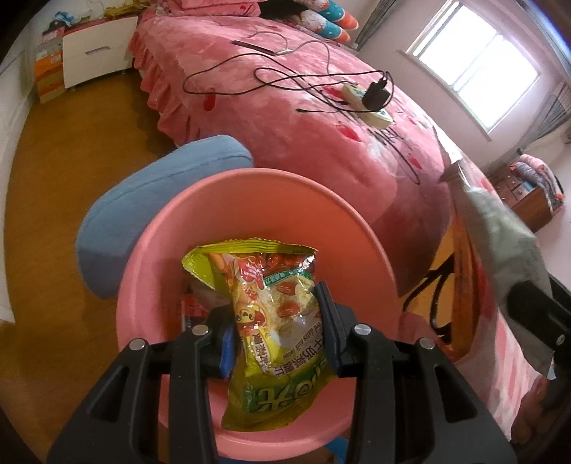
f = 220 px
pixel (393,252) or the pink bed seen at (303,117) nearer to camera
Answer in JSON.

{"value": "pixel (393,252)"}

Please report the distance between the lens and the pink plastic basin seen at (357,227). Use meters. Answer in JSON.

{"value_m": 0.200}

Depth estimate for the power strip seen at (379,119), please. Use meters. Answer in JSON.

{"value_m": 0.446}

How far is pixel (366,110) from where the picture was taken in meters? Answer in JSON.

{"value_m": 0.440}

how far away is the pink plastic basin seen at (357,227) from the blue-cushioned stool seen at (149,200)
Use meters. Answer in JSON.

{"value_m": 0.195}

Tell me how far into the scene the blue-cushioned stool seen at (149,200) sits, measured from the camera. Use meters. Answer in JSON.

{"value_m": 0.170}

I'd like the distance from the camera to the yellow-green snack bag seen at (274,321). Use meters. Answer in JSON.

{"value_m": 0.089}

